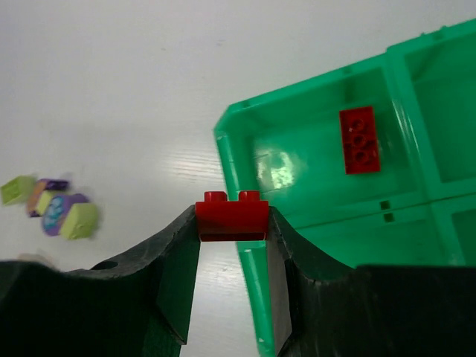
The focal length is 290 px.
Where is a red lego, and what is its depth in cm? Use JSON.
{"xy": [358, 122], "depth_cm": 27.5}
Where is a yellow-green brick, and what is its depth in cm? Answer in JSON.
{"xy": [79, 224], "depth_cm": 38.5}
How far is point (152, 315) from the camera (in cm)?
7.1
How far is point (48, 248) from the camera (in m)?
0.435
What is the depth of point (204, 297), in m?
0.347
